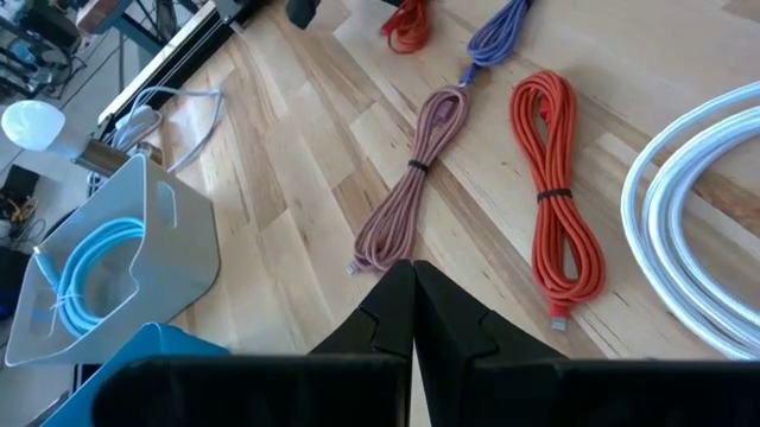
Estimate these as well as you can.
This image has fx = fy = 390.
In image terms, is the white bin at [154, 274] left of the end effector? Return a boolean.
True
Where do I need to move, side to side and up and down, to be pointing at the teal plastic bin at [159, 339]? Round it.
0.18 meters left / 0.13 meters down
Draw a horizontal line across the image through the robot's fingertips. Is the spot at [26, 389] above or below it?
Below
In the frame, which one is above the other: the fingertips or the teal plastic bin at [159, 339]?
The fingertips
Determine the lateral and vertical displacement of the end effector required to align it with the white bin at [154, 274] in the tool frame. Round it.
0.20 meters left / 0.10 meters down
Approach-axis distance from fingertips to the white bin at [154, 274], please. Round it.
About 0.19 meters
